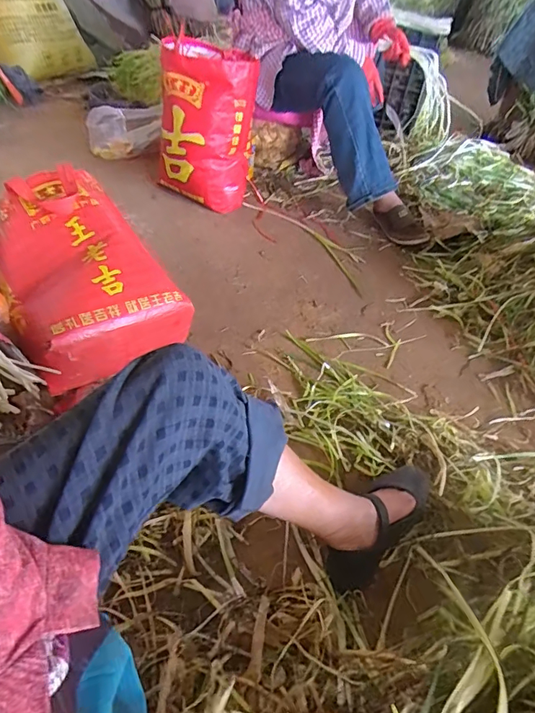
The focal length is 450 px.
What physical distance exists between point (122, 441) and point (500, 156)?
5.429ft

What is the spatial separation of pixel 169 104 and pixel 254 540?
3.475 ft

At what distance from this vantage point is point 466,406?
0.912 meters

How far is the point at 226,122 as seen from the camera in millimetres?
1187

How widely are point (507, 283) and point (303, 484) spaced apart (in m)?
0.806

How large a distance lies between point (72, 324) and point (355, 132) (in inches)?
34.92

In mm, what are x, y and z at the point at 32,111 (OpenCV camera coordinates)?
(-839, -875, 1625)

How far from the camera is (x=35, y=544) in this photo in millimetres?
337

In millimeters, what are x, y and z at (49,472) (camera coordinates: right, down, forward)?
(-183, 98, 381)

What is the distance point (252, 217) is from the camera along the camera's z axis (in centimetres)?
133.5

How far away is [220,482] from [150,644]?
25.5cm

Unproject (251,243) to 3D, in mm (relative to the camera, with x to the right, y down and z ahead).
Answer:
(-44, -305, 1227)

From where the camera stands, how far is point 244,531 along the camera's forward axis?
2.258ft

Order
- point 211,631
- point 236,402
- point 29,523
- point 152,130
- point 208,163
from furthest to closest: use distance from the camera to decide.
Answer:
point 152,130, point 208,163, point 211,631, point 236,402, point 29,523

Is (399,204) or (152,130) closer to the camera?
(399,204)

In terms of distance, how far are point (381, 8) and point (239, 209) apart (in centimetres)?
80.8

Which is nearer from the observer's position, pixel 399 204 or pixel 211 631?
pixel 211 631

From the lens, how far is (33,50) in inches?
67.70

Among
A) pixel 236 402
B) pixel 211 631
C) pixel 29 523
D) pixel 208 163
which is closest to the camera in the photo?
pixel 29 523

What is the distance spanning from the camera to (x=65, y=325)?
0.724 meters

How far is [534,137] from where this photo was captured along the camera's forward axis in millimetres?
1871

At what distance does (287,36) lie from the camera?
1.226 m

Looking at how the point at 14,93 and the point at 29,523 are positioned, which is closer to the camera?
the point at 29,523
